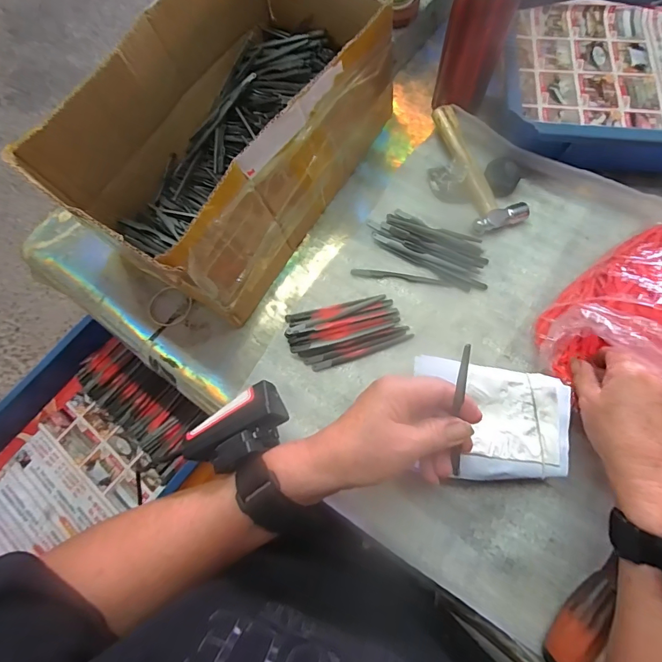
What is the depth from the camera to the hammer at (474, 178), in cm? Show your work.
Opposite edges: (451, 106), (497, 231)
Actual size across the line of sight ≈ 15.0 cm
Size in the image = √((497 − 451)² + (231 − 106)²) = 133 px
Focal length ≈ 410 px
Distance = focal length × actual size ÷ size in the image = 410 × 15.0 ÷ 133 = 46.2 cm
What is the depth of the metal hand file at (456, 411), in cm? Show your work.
Opposite edges: (464, 345), (452, 474)
Actual size across the line of sight ≈ 9.2 cm
Size in the image = √((464 − 452)² + (474 − 345)²) = 130 px
Distance = focal length × actual size ÷ size in the image = 410 × 9.2 ÷ 130 = 29.0 cm
